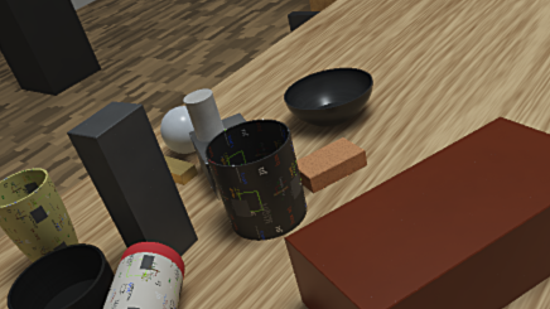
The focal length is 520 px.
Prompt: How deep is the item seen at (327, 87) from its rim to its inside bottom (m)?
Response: 0.040

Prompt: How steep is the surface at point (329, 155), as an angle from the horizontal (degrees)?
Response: 0

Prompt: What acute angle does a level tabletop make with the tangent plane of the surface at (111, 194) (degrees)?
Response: 90

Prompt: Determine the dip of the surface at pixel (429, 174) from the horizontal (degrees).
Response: 0

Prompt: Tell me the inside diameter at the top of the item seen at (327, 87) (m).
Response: 0.117

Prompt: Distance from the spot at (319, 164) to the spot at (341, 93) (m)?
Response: 0.191

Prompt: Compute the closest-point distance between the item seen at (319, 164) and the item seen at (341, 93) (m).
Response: 0.041

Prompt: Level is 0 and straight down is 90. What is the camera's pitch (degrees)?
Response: 30

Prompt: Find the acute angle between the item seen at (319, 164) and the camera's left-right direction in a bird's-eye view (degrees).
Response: 29

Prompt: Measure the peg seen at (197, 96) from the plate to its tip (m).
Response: 0.054

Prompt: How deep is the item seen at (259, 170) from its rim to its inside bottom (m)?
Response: 0.093

